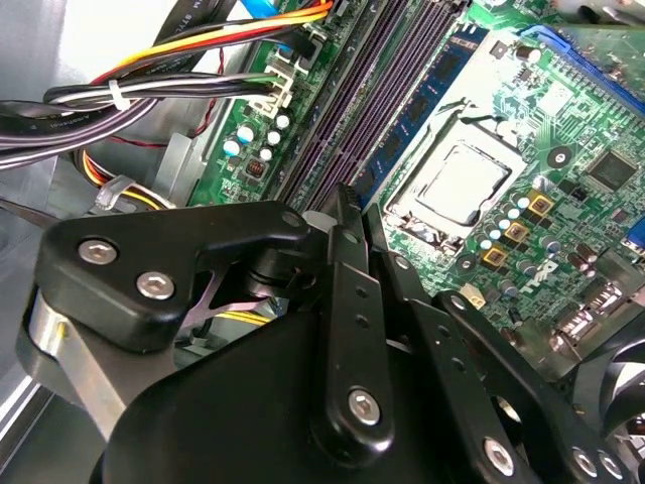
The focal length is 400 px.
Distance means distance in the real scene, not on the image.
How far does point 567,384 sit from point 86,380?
22.4 cm

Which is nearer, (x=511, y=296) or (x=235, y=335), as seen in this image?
(x=511, y=296)

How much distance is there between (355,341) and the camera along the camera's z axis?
79mm

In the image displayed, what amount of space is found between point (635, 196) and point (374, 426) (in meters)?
0.228

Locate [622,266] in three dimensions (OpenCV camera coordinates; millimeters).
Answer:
(176, 16, 230)

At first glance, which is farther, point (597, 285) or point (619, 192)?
point (597, 285)

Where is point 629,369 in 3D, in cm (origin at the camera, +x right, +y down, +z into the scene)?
(15.1, 6.4, 19.4)

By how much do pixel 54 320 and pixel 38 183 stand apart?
112 millimetres

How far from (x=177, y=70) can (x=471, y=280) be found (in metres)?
0.194

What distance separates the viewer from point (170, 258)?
3.18 inches

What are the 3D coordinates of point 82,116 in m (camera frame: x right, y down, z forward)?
(-0.083, -0.042, 0.137)

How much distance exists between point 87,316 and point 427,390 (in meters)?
0.067

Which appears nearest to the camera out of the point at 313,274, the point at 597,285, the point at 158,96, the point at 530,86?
the point at 313,274

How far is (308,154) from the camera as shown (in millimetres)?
195

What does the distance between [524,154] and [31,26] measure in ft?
0.810

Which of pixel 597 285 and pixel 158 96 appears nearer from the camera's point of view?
pixel 158 96

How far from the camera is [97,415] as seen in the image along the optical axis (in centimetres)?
6.8

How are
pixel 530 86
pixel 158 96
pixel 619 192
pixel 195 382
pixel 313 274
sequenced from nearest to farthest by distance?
pixel 195 382
pixel 313 274
pixel 158 96
pixel 530 86
pixel 619 192

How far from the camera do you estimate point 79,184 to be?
0.187 m

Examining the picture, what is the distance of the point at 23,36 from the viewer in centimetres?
18.8

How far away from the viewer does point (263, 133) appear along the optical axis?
0.189 metres

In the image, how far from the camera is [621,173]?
205 mm

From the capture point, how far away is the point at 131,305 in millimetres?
67
